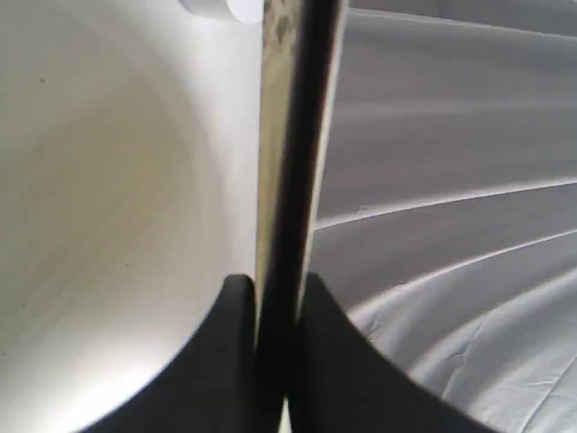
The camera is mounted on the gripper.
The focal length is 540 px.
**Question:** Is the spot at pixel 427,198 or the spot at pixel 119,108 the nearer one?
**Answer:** The spot at pixel 119,108.

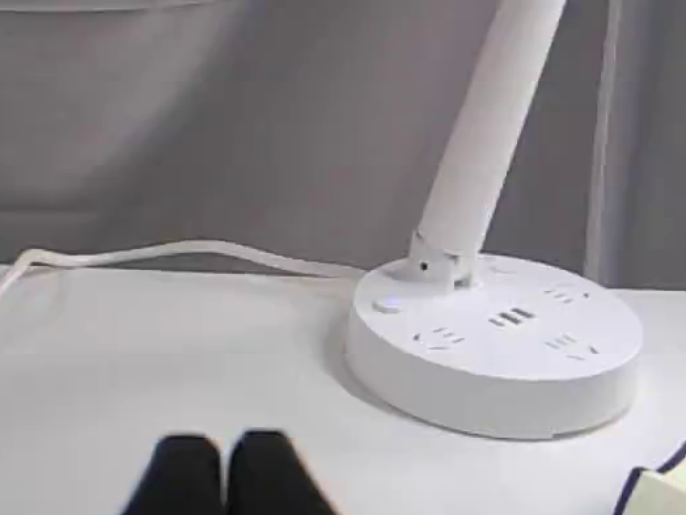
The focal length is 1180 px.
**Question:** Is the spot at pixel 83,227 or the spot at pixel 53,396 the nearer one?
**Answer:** The spot at pixel 53,396.

